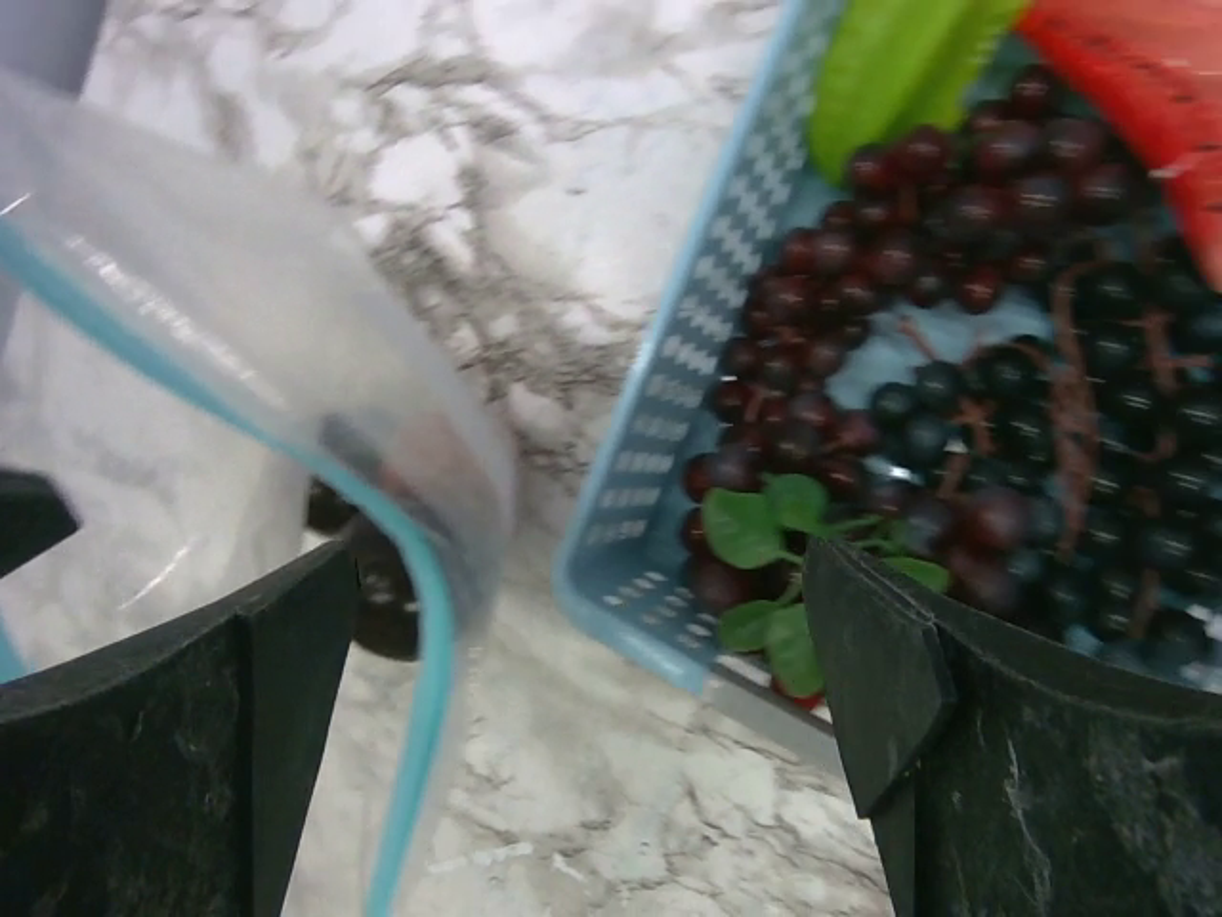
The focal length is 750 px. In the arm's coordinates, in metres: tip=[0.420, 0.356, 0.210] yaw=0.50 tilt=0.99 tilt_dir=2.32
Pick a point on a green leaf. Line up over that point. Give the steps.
Green leaf: at (739, 530)
Spot straight below the gripper: (712, 535)
Offset right in the image ≈ 0.010 m
Offset up in the image ≈ 0.002 m
Image right, in the arm's axes = (cos(yaw), sin(yaw)) = (cos(0.50), sin(0.50)) = (0.878, 0.479)
Image up, in the arm's axes = (-sin(yaw), cos(yaw)) = (-0.479, 0.878)
Move = offset right * image right + offset up * image up = 0.010 * (0.878, 0.479) + 0.002 * (-0.479, 0.878) = (0.008, 0.007) m
New position = tip + move = (0.420, 0.356) + (0.008, 0.007) = (0.428, 0.363) m
Distance to move = sqrt(0.008^2 + 0.007^2) = 0.011 m
Lined up before the move (within 0.02 m)? 0.011 < 0.02, so yes
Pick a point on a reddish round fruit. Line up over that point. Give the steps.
Reddish round fruit: at (718, 587)
Spot straight below the gripper: (712, 535)
Offset right in the image ≈ 0.003 m
Offset up in the image ≈ -0.018 m
Image right, in the arm's axes = (cos(yaw), sin(yaw)) = (cos(0.50), sin(0.50)) = (0.878, 0.479)
Image up, in the arm's axes = (-sin(yaw), cos(yaw)) = (-0.479, 0.878)
Move = offset right * image right + offset up * image up = 0.003 * (0.878, 0.479) + (-0.018) * (-0.479, 0.878) = (0.011, -0.014) m
New position = tip + move = (0.420, 0.356) + (0.011, -0.014) = (0.431, 0.342) m
Distance to move = sqrt(0.011^2 + (-0.014)^2) = 0.018 m
Lined up before the move (within 0.02 m)? 0.018 < 0.02, so yes
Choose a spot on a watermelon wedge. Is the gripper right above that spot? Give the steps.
Watermelon wedge: at (1142, 58)
Spot straight below the gripper: (712, 535)
Offset right in the image ≈ 0.140 m
Offset up in the image ≈ 0.152 m
Image right, in the arm's axes = (cos(yaw), sin(yaw)) = (cos(0.50), sin(0.50)) = (0.878, 0.479)
Image up, in the arm's axes = (-sin(yaw), cos(yaw)) = (-0.479, 0.878)
Move = offset right * image right + offset up * image up = 0.140 * (0.878, 0.479) + 0.152 * (-0.479, 0.878) = (0.050, 0.201) m
New position = tip + move = (0.420, 0.356) + (0.050, 0.201) = (0.470, 0.557) m
Distance to move = sqrt(0.050^2 + 0.201^2) = 0.207 m
Lined up (within 0.02 m)? 0.207 >= 0.02, so no
